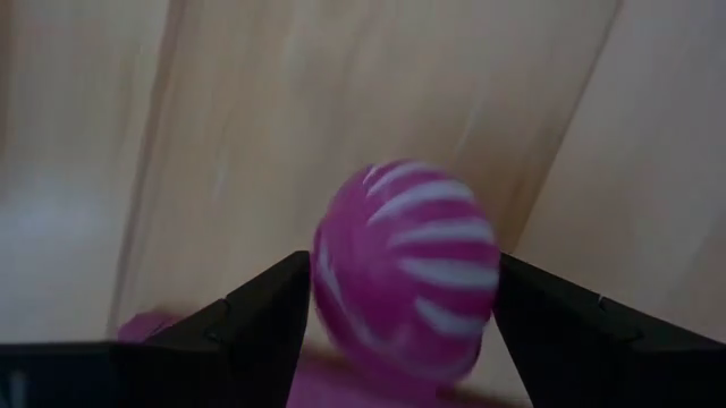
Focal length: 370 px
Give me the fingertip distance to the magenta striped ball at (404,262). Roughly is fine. around 3 cm
